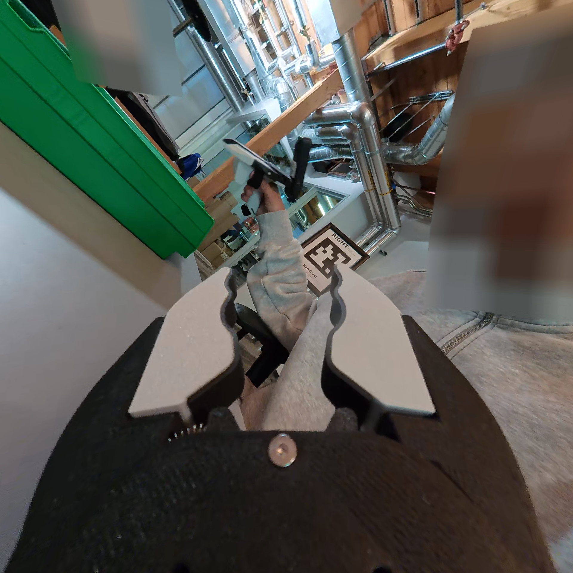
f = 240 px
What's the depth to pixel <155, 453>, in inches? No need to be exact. 2 in
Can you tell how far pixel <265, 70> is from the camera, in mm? 3733 mm
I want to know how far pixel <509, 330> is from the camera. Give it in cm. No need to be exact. 26 cm
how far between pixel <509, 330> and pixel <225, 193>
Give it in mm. 5172 mm
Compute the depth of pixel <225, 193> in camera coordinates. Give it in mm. 4835 mm
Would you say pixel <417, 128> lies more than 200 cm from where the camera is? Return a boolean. True
